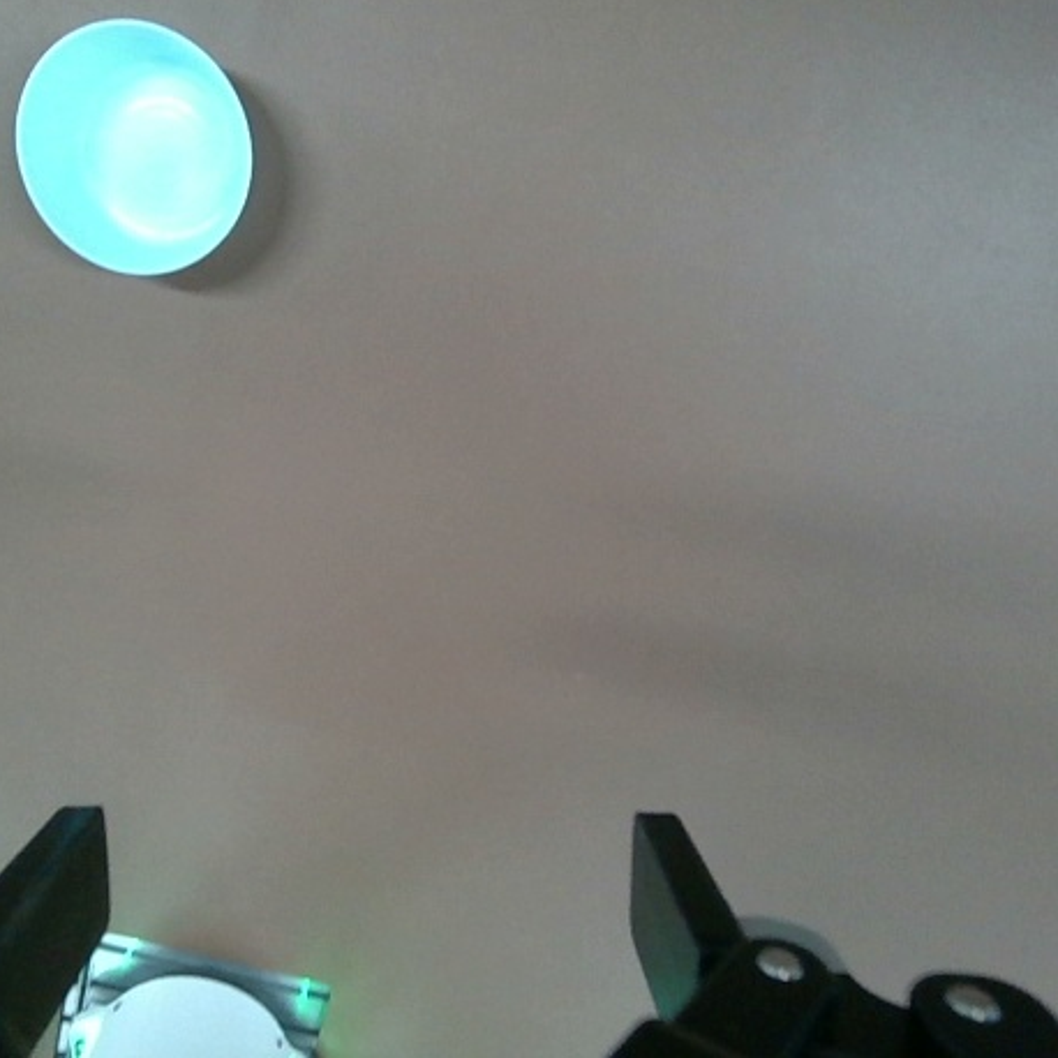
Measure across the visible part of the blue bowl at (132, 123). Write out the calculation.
Real size ~ 12.2 cm
Opposite edges: (133, 21), (133, 273)
Apparent size = 273 - 21 = 252 px
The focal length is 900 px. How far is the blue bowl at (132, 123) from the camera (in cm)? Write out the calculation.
Depth = focal length * real size / apparent size = 900 * 12.2 / 252 = 43.6 cm
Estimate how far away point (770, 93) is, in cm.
47.0
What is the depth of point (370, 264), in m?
0.504
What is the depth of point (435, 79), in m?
0.472
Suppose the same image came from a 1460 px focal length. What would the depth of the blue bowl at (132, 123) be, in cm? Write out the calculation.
Depth = focal length * real size / apparent size = 1460 * 12.2 / 252 = 70.7 cm
